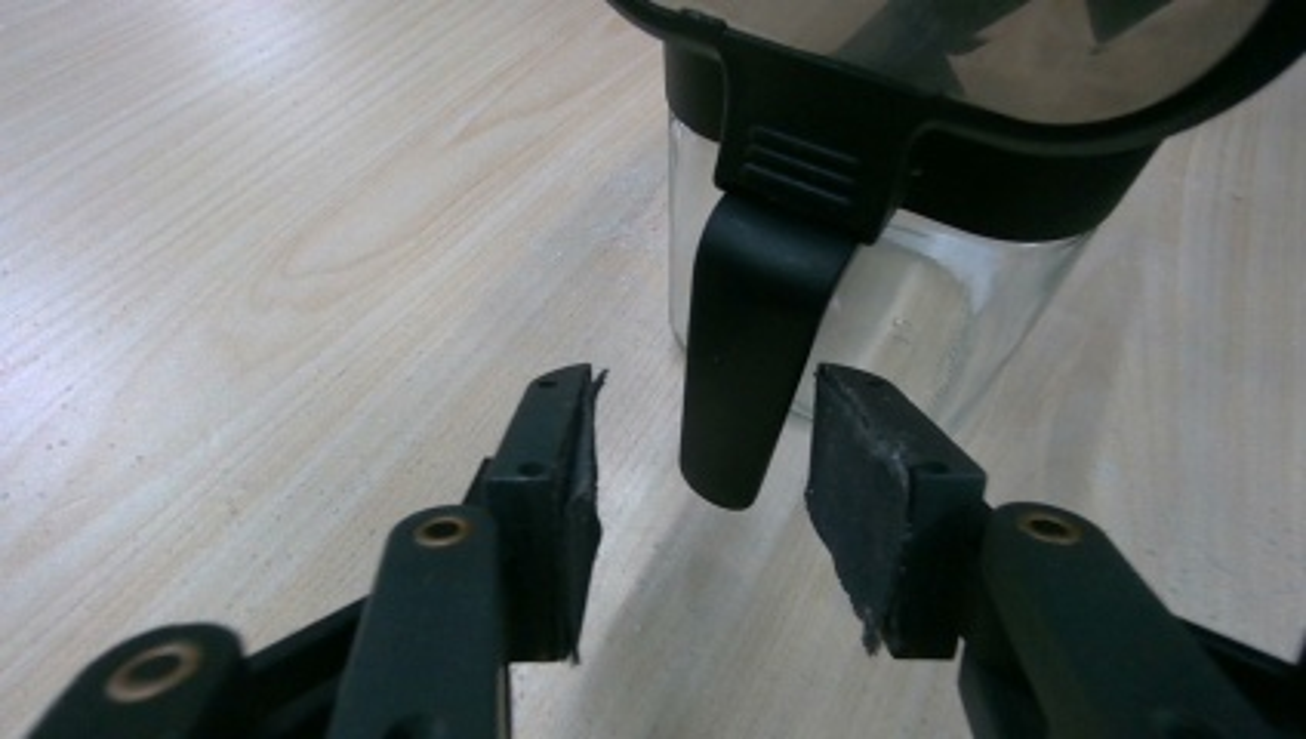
The range from the camera to the handle is 3 inches.
